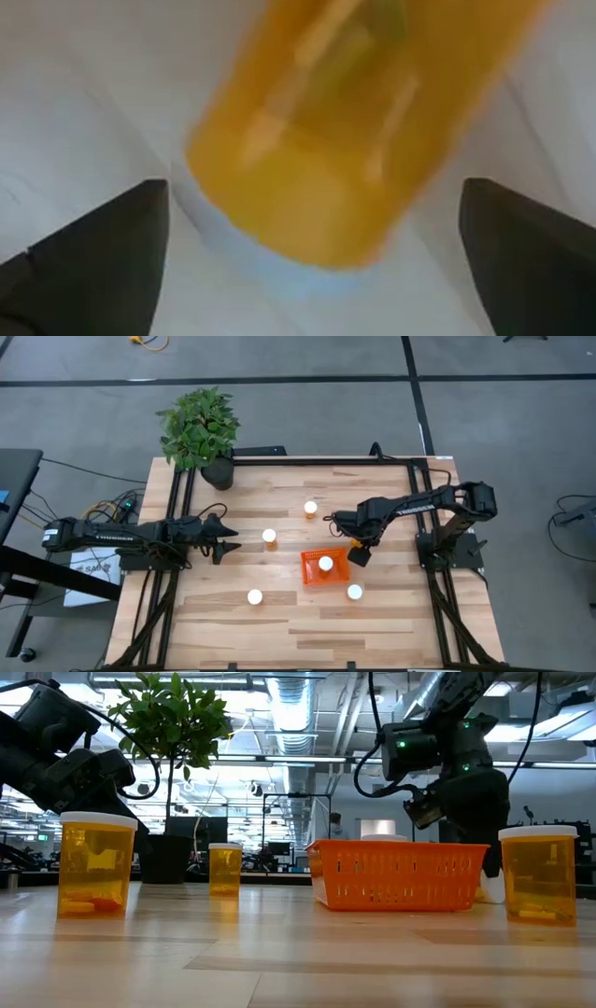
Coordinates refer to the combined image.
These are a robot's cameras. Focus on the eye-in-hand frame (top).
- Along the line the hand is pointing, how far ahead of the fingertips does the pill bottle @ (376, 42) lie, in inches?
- 0.7 inches in the pointing direction.
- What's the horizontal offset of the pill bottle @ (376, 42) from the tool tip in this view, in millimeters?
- Just about 12 millimeters right.
